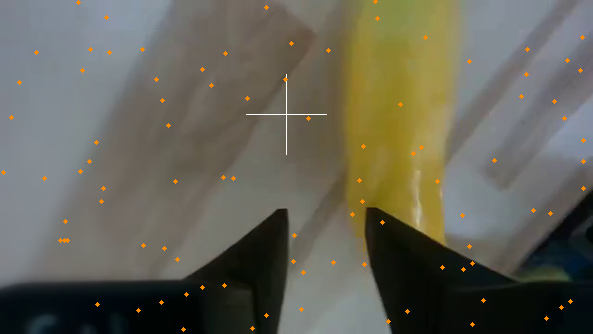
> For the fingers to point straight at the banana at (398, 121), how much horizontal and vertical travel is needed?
Right 2.9 cm, then up 3.3 cm
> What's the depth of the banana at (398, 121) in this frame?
About 11.9 cm
